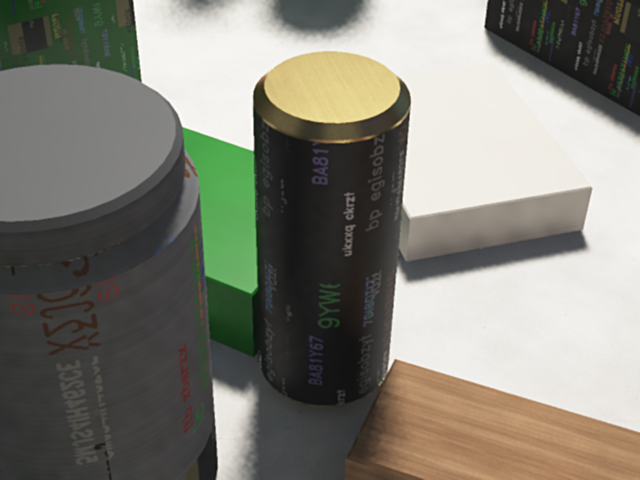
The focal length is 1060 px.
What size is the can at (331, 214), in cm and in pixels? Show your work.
Real size ~ 13.8 cm
Endpoints: (331, 51), (331, 406)
Size in pixels = 406 - 51 = 355 px
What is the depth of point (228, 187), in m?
0.471
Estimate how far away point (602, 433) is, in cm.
37.4
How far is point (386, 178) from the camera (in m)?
0.354
